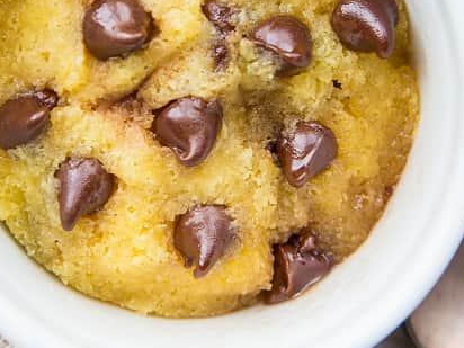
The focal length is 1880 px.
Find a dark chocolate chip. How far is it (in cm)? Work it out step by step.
Position in the image: (82, 188)
Opposite edges: (64, 229), (96, 160)
Apparent span = √((96 - 64)² + (229 - 160)²) = 76 px
Real span ≈ 1.1 cm
Distance from the camera = focal length × real span / apparent span = 1880 × 1.1 / 76 = 27.2 cm
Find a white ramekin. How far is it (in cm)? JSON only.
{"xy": [248, 332], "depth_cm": 28.6}
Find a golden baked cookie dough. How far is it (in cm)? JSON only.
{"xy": [179, 70], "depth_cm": 28.0}
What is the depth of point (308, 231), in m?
0.290
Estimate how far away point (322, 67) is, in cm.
28.4
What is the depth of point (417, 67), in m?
0.291
